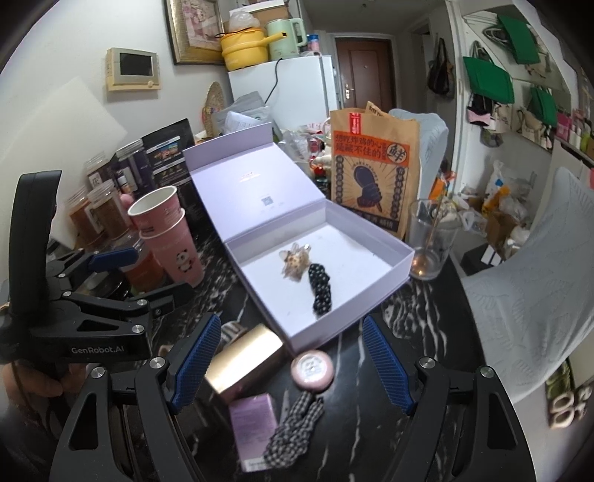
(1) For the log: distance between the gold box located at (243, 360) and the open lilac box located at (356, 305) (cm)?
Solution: About 15.3 centimeters.
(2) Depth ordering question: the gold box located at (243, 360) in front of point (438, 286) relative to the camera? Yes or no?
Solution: yes
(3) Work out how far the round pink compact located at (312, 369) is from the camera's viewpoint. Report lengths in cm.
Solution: Close to 23.6 centimeters.
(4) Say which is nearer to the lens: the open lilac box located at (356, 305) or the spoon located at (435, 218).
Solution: The open lilac box, I think.
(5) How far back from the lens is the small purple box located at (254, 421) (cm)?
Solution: Its depth is about 19.8 centimeters.
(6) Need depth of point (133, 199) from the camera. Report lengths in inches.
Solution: About 16.1 inches from the camera.
